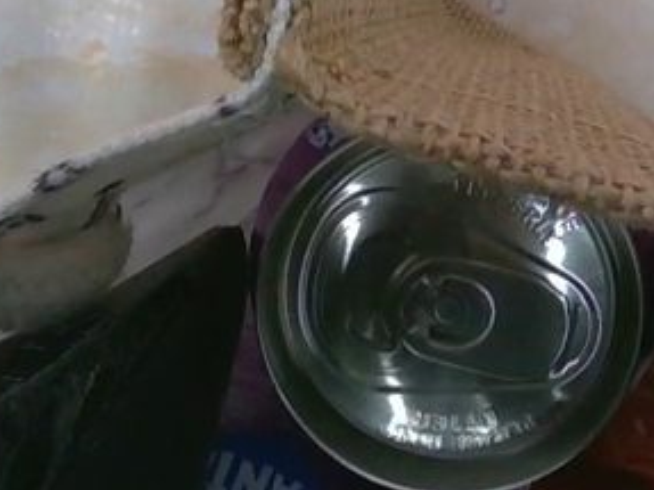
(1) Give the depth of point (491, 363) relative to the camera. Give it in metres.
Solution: 0.128
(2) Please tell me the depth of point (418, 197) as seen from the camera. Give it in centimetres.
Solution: 12.8
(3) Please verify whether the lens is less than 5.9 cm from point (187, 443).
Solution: No.
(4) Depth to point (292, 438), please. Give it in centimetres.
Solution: 14.7
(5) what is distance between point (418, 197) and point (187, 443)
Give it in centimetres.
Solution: 4.6
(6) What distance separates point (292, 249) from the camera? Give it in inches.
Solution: 5.2
